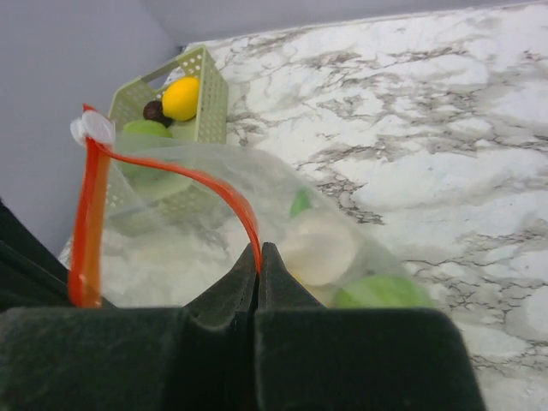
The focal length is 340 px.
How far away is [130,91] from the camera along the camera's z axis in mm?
625

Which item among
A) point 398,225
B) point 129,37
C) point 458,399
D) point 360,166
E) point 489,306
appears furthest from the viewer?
point 129,37

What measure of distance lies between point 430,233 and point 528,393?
0.151m

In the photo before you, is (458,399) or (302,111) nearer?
(458,399)

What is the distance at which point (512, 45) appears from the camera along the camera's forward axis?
40.0 centimetres

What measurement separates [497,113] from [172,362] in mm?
442

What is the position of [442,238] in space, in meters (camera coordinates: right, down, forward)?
(0.168, 0.032, 0.339)

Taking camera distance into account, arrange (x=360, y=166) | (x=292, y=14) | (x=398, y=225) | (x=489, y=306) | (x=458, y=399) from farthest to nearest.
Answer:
(x=292, y=14) > (x=360, y=166) > (x=398, y=225) > (x=489, y=306) > (x=458, y=399)

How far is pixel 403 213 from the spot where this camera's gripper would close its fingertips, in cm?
26.3

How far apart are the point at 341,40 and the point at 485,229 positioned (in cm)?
37.5

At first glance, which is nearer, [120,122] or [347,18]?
[347,18]

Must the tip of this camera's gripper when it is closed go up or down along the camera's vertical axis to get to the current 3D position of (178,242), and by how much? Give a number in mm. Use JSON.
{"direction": "down", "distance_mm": 33}

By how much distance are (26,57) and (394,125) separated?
0.620 m

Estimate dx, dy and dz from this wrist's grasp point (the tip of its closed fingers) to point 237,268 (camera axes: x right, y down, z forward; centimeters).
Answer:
(-0.7, 0.0, -3.8)

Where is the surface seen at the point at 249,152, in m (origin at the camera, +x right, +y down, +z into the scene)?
(-0.040, -0.083, 0.512)

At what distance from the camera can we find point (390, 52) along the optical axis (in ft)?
1.580

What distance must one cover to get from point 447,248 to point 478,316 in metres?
0.067

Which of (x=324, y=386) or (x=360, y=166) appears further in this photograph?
(x=360, y=166)

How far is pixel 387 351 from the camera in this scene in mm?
31

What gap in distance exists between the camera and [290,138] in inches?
19.36

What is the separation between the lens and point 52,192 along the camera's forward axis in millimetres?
641

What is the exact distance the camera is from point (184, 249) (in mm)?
487

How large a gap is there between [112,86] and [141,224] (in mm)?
346

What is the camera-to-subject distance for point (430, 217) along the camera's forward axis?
0.354m

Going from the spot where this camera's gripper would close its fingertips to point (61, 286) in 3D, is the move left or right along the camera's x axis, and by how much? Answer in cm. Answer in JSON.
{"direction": "left", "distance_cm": 7.7}

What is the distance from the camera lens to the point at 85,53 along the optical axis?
647 mm

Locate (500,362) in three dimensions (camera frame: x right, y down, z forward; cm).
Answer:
(18.6, 12.9, 27.6)
